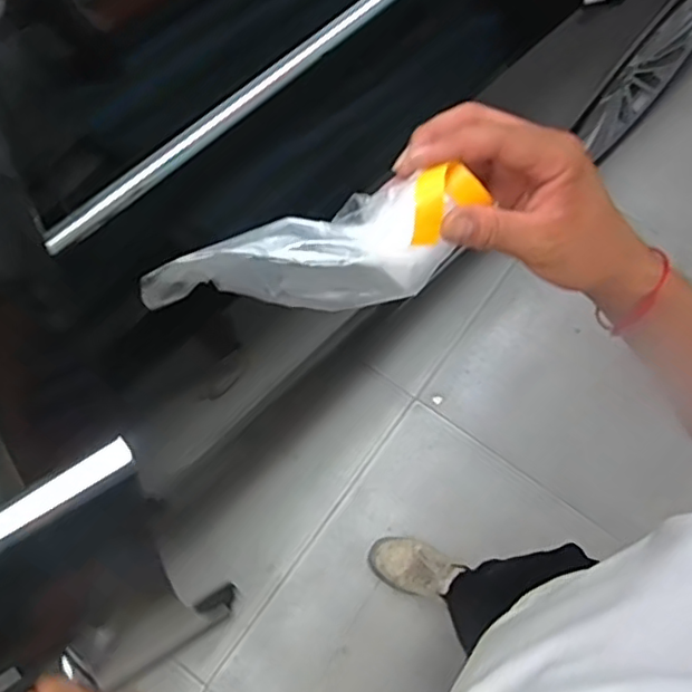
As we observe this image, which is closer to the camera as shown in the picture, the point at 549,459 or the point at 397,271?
the point at 397,271

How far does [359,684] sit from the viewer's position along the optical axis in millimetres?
1454

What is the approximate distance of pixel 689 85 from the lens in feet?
5.926

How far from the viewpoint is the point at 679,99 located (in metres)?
1.778

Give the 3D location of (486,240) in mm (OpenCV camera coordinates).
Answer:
(75, -56, 359)

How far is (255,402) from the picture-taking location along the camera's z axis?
1534mm

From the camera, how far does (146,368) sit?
1410mm

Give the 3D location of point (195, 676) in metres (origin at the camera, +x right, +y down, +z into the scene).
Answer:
(-0.302, 0.667, 1.349)

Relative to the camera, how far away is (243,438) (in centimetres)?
151.2

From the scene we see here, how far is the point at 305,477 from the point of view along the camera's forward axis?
60.96 inches

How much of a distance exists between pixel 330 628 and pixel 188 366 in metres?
0.662

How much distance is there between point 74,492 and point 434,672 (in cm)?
115.9

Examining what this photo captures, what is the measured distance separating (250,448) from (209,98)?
1.130m

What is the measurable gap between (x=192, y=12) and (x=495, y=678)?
2093mm

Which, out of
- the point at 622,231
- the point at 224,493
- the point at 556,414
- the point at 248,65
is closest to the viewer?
the point at 622,231

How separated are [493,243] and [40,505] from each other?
1.485 ft

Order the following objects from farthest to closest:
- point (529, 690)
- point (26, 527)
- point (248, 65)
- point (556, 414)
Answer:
point (248, 65), point (556, 414), point (26, 527), point (529, 690)

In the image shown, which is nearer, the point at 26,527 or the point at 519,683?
the point at 519,683

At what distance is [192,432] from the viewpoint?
146.7cm

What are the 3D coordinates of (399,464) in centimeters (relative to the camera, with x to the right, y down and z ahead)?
(12.7, 28.4, 159.9)

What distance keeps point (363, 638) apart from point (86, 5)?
1.852 meters

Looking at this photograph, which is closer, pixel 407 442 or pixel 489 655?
pixel 489 655

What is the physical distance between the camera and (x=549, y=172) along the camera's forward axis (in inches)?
14.25
